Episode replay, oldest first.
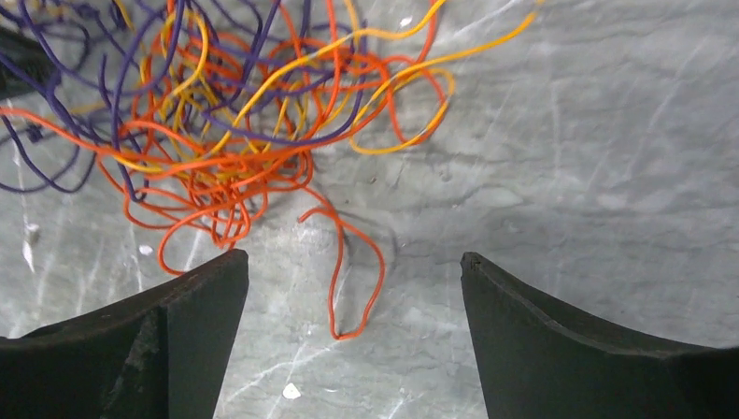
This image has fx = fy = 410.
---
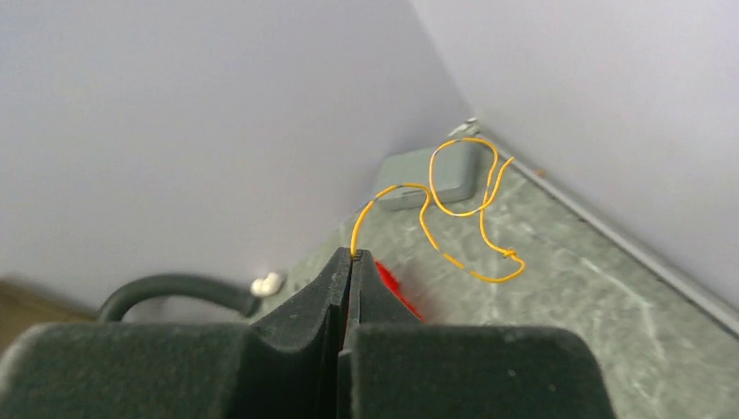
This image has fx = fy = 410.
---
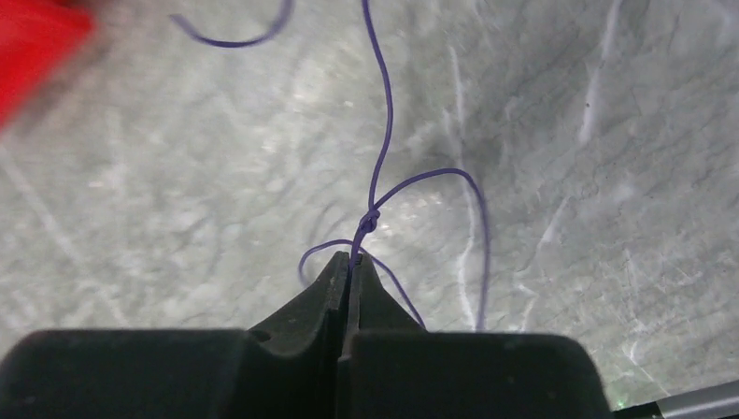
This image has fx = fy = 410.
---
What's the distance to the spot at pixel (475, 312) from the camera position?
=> about 193 mm
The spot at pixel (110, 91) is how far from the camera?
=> about 176 mm
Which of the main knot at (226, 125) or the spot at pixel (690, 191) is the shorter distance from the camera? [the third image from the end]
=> the spot at pixel (690, 191)
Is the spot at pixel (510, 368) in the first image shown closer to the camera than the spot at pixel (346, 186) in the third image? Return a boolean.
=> true
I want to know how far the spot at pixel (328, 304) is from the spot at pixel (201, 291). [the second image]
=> about 836 mm
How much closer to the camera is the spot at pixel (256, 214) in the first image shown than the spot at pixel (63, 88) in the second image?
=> 406 mm
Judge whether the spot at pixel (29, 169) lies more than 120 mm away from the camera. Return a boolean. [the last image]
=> true
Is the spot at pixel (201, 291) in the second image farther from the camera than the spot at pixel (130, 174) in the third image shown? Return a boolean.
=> true
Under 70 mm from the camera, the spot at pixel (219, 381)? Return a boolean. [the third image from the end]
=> false
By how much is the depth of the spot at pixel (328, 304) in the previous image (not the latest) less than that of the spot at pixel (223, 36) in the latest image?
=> 62 mm
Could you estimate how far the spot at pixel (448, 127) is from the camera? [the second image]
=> about 861 mm
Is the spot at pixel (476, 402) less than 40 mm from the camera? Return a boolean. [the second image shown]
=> true
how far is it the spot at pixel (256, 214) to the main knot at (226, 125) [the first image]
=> about 42 mm
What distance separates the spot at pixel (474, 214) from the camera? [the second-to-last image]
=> about 708 mm
